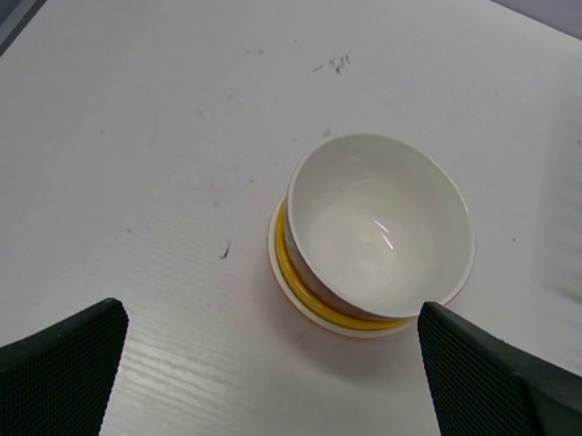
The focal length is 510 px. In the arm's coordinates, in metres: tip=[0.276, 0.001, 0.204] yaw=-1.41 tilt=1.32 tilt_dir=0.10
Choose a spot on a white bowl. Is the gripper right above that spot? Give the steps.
White bowl: pixel (380, 240)
Going straight down, the gripper lands at: (212, 405)
Offset right in the picture ~ 0.099 m
Offset up in the picture ~ 0.103 m
Picture right, in the arm's axes = (cos(yaw), sin(yaw)) = (cos(-1.41), sin(-1.41)) = (0.160, -0.987)
Picture up, in the arm's axes = (-sin(yaw), cos(yaw)) = (0.987, 0.160)
Move = offset right * picture right + offset up * picture up = 0.099 * (0.160, -0.987) + 0.103 * (0.987, 0.160) = (0.118, -0.081) m
Goal = tip + move = (0.276, 0.001) + (0.118, -0.081) = (0.394, -0.080) m
Length of the move = sqrt(0.118**2 + (-0.081)**2) = 0.143 m
Lined up (within 0.02 m)? 0.143 >= 0.02, so no
